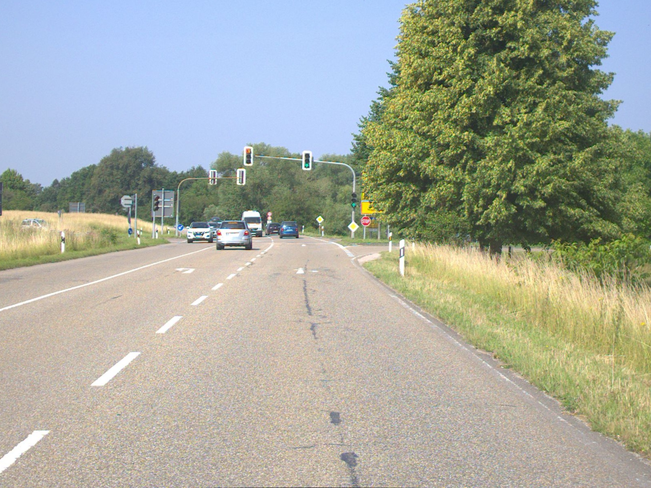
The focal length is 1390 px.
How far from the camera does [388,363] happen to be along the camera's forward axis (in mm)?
14790

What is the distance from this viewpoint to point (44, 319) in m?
20.5

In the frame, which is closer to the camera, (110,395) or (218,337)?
(110,395)

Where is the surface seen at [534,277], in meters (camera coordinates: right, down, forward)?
(3.77, 0.60, 25.16)

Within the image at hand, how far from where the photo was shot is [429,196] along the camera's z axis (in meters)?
52.3

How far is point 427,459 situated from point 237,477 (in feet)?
4.62

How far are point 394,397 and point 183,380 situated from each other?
2.26 m

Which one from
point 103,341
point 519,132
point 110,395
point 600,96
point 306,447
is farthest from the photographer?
point 600,96

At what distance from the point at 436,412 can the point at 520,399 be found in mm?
1240

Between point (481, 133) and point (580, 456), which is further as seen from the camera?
point (481, 133)

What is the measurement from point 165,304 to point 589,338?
7.71 meters

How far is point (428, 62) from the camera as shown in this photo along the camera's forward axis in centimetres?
5179

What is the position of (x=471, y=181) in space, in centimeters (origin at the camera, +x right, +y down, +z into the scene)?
(526, -222, 5020)

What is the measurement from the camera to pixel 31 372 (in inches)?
534

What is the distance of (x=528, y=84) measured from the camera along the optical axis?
51409 mm

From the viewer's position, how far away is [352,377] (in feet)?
44.2

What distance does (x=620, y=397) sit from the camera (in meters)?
11.7

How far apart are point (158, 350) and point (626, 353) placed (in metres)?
6.02

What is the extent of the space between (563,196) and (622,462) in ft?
158

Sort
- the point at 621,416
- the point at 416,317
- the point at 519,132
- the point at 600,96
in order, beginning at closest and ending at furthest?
the point at 621,416 → the point at 416,317 → the point at 519,132 → the point at 600,96

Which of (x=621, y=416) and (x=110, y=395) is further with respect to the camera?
(x=110, y=395)

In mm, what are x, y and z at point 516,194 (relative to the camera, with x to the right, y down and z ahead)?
(6647, -1696, 48748)

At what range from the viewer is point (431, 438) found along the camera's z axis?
996 centimetres
